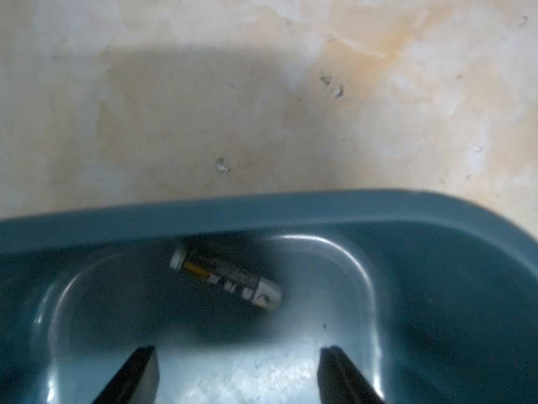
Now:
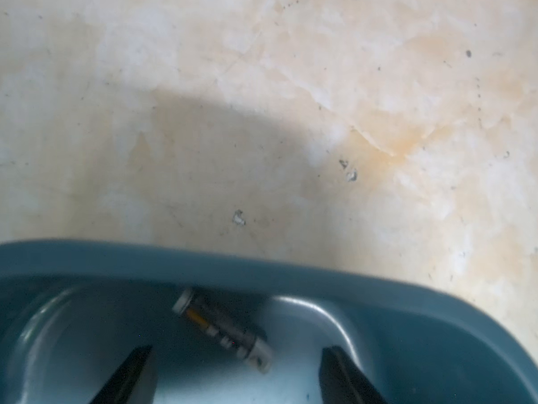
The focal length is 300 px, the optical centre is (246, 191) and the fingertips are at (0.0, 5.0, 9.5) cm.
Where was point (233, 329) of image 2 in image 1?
[233, 273]
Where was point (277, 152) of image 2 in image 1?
[250, 85]
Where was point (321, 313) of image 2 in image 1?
[325, 243]
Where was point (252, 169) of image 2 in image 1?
[225, 111]
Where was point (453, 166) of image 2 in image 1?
[457, 51]
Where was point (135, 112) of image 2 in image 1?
[91, 80]
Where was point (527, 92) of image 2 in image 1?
out of view
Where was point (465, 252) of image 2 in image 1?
[481, 147]
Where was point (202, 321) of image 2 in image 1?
[202, 271]
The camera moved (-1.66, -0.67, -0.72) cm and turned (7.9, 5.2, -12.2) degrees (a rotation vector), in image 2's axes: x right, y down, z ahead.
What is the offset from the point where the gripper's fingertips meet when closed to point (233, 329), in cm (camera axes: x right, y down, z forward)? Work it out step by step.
In image 1: (233, 273)
Lens distortion: small
Without the rotation = (233, 273) rotated by (-7.9, -5.2, 12.2) degrees = (182, 312)
Shift in x = 182 - 233 = -51 px
Pixels from centre = 182 - 246 = -64 px
Depth = (focal length * move right - pixels from centre * move ahead) / shift = (300 * (-1.66) - (-64) * (-0.72)) / (-51) = (-498 - 46.08) / (-51) = -544.08 / (-51) = 10.7 cm
Right of the camera ≈ -0.5 cm
Down from the camera ≈ 4.6 cm
Offset = (right, down, depth) - fingertips = (-0.5, 4.6, 10.7) - (0.0, 5.0, 9.5) = (-0.5, -0.4, 1.2) cm
Would the fingertips close on that exact spot? maybe
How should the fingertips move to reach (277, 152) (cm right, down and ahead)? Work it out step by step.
In image 1: (250, 85)
Lens distortion: small
Without the rotation = (250, 85) rotated by (-7.9, -5.2, 12.2) degrees = (240, 130)
Shift in x = 240 - 277 = -37 px
Pixels from centre = 240 - 246 = -6 px
Depth = (focal length * move right - pixels from centre * move ahead) / shift = (300 * (-1.66) - (-6) * (-0.72)) / (-37) = (-498 - 4.32) / (-37) = -502.32 / (-37) = 13.6 cm
Right of the camera = (x - centre x) * depth / focal length = (277 - 246) * 13.6 / 300 = 1.4 cm
Down from the camera = (y - centre y) * depth / focal length = (152 - 191) * 13.6 / 300 = -1.8 cm
Offset = (right, down, depth) - fingertips = (1.4, -1.8, 13.6) - (0.0, 5.0, 9.5) = (1.4, -6.8, 4.1) cm
Would the fingertips close on that exact spot? no
